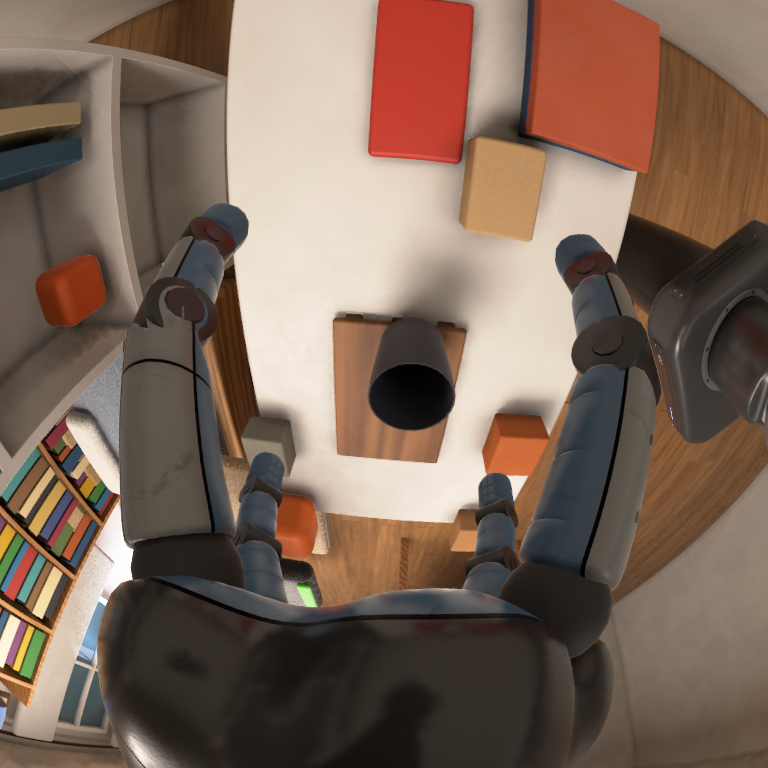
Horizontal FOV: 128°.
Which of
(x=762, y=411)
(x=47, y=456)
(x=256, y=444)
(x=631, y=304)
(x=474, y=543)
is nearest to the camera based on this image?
(x=631, y=304)

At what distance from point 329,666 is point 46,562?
2.50m

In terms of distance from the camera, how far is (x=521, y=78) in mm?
266

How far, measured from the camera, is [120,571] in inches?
92.15

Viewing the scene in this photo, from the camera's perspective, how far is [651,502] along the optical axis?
1893 millimetres

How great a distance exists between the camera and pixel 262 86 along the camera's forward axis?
0.948ft

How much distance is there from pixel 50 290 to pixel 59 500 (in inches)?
71.77

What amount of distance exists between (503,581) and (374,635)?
10.3 centimetres

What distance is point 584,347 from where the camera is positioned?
64 millimetres

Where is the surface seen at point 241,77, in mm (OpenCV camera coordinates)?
(-177, -381, 279)

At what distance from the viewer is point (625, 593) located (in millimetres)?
3233

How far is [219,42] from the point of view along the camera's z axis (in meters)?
0.63

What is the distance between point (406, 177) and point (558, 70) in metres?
0.23

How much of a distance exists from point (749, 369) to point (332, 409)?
0.61 m

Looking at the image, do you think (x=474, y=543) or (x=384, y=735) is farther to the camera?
(x=474, y=543)

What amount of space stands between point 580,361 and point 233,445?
142.7 cm

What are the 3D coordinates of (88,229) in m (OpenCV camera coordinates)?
(-0.670, -0.350, 0.516)

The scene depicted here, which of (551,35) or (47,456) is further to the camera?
(47,456)

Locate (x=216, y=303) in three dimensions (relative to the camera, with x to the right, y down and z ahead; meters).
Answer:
(-0.549, -0.264, 1.013)

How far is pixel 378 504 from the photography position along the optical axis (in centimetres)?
74.5

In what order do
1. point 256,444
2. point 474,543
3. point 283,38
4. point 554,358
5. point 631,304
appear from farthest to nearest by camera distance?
point 474,543
point 256,444
point 554,358
point 283,38
point 631,304

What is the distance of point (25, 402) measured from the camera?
0.41 m

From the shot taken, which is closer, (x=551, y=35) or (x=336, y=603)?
(x=551, y=35)
